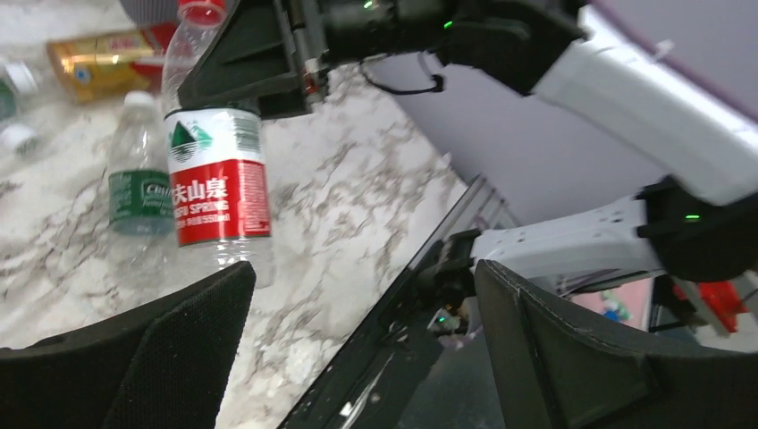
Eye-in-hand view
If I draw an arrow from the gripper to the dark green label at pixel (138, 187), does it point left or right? left
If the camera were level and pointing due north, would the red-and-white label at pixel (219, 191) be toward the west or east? west
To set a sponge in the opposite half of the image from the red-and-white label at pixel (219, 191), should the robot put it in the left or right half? right
